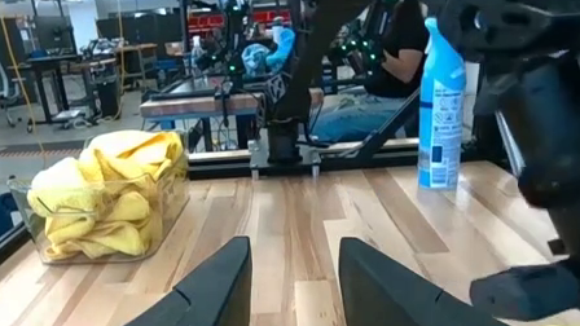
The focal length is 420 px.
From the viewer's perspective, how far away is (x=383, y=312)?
2.98 inches

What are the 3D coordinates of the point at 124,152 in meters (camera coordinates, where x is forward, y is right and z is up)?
(0.501, -0.202, 0.013)

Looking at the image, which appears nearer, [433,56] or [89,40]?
[433,56]

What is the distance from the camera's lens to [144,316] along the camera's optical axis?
63mm

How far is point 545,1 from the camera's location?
275mm

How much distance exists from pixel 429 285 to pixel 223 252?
0.141 feet

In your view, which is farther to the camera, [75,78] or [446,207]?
[75,78]

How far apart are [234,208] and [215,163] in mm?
210

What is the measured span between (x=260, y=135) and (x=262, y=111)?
0.185 feet

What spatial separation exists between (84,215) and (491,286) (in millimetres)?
413

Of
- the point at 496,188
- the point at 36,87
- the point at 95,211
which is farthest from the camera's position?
the point at 36,87

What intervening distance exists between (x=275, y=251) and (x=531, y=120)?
1.032ft

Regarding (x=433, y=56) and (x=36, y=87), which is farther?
(x=36, y=87)

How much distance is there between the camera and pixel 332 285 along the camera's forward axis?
0.423 meters

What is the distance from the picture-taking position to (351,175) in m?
0.735

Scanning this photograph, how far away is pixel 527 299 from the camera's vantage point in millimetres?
217

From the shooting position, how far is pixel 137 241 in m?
0.489

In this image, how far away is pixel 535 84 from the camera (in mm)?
259

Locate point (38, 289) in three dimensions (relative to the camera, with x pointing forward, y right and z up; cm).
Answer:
(43.7, -27.9, -14.0)

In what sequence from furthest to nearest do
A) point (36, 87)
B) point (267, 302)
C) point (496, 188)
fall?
point (36, 87) > point (496, 188) > point (267, 302)

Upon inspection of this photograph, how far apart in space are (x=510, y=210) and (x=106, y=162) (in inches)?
20.40

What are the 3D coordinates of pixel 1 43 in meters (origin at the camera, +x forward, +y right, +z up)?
(3.958, -2.820, 1.174)

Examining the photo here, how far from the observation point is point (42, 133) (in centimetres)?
417.5
